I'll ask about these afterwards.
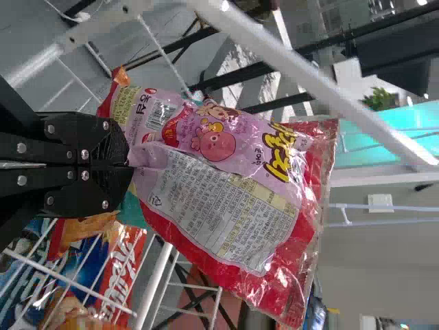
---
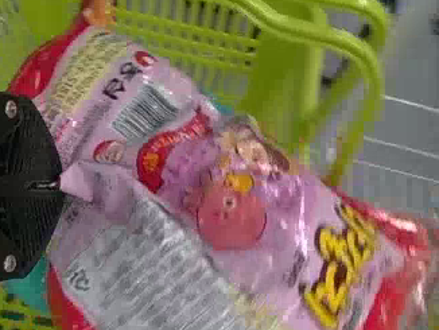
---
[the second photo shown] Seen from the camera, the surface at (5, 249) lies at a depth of 15 cm.
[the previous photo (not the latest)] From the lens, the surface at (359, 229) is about 147 cm away.
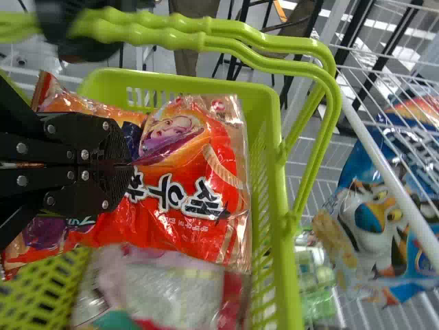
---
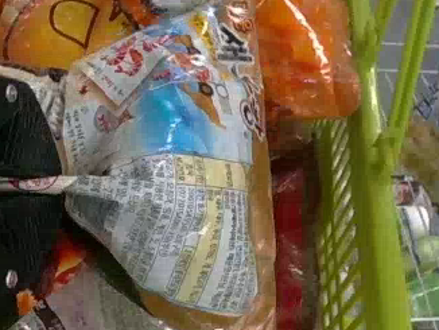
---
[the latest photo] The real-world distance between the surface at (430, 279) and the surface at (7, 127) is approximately 69 cm.
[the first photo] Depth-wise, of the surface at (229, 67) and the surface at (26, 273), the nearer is the surface at (26, 273).
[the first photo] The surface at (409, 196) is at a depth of 146 cm.
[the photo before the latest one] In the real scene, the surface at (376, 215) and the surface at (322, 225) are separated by 12 cm, point to point.
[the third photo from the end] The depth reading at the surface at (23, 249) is 15 cm.
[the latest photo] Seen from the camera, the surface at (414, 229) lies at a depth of 76 cm.
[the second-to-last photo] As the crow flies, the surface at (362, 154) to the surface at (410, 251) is 17 cm.
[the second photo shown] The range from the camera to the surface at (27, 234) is 16 cm.
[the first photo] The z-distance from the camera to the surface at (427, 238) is 128 cm.
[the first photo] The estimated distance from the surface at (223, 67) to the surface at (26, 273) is 266 cm.
